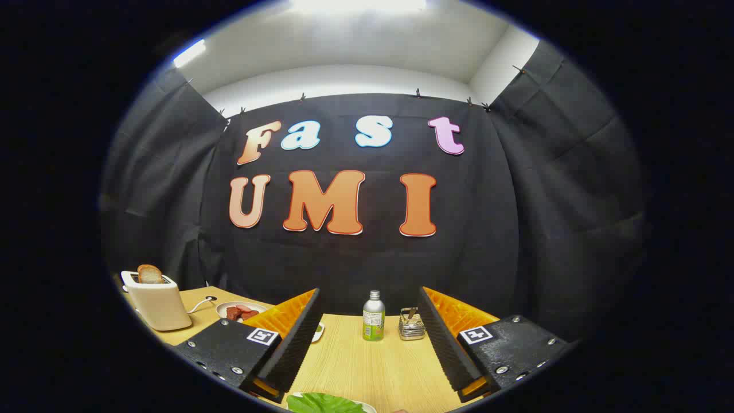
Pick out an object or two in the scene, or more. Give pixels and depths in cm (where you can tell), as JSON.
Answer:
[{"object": "white tray", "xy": [370, 408]}, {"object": "small bottle", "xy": [373, 316], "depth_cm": 41.6}, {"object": "leafy greens", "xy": [324, 403]}, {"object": "cream toaster", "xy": [157, 304]}, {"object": "wooden table", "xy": [367, 367]}, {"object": "metal holder", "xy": [411, 324], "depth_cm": 41.7}]

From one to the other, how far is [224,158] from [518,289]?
2.008 meters

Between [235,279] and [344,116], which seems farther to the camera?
[344,116]

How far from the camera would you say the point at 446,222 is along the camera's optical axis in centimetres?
78.8

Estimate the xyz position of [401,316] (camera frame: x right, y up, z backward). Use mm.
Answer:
(82, -337, -463)

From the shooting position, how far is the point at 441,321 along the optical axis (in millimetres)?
87

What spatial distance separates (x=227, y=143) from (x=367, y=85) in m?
1.206

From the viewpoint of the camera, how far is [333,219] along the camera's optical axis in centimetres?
80.2

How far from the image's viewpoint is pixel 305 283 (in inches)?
29.40

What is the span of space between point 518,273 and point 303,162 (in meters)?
1.269

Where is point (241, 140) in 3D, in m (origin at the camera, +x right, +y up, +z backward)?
(-0.949, 0.606, -1.014)

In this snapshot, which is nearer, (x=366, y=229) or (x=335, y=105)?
(x=366, y=229)

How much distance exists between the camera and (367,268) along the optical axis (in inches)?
29.58

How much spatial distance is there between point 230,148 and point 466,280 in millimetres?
1735

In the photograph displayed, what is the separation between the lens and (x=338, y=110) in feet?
3.332

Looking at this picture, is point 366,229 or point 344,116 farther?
point 344,116

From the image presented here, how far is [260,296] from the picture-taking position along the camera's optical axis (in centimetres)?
75.0

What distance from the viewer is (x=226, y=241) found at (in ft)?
2.748
